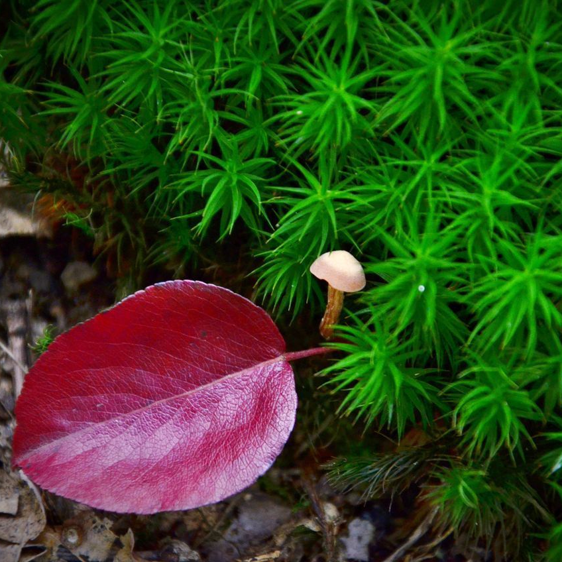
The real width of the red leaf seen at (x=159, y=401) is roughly 4cm.
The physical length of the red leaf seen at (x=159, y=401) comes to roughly 6cm.
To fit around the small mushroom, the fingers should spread 1cm.
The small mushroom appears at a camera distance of 13cm.
